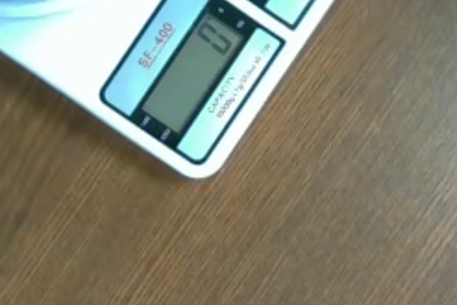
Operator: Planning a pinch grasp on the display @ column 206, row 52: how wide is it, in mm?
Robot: 20 millimeters
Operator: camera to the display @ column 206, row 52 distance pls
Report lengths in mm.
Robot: 266 millimeters
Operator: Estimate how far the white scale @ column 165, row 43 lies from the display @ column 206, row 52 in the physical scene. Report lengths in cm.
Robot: 1.8 centimeters
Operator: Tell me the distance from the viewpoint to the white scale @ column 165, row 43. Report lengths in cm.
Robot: 26.6 centimeters
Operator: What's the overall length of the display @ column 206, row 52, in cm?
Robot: 5.3 centimeters
